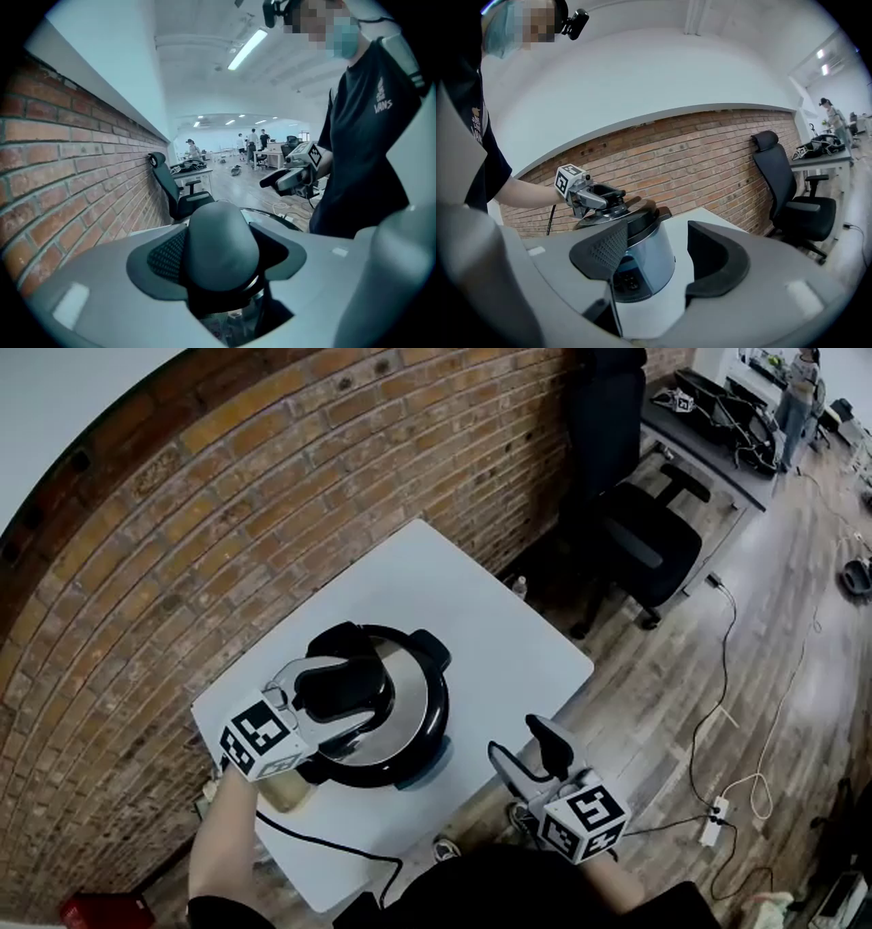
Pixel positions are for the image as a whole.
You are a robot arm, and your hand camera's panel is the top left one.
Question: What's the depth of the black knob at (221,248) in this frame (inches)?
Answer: 3.1 in

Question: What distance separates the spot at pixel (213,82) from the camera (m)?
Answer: 2.409 m

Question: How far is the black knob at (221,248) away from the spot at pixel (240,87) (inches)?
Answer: 150.2 in

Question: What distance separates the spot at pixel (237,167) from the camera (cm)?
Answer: 403.5 cm

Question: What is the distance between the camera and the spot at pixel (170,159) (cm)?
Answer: 277.4 cm

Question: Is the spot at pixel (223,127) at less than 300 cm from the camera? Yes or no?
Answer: no

